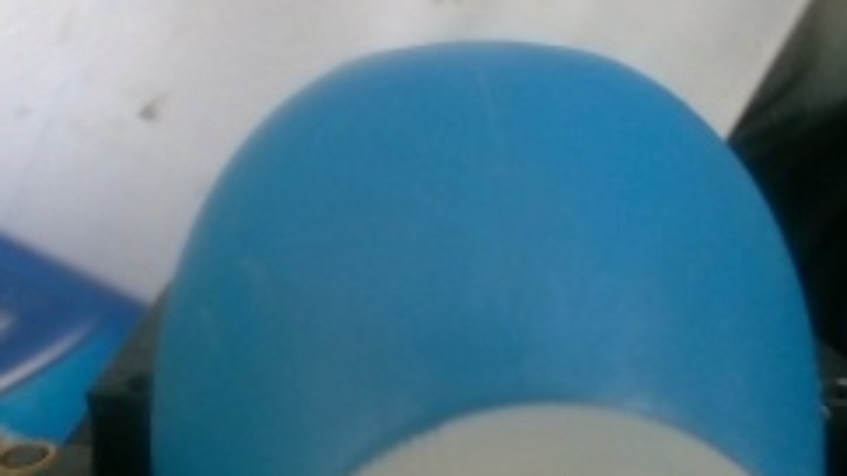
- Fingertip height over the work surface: 0.265 m
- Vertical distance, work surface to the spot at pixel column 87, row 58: 0.000 m
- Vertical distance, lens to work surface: 0.372 m
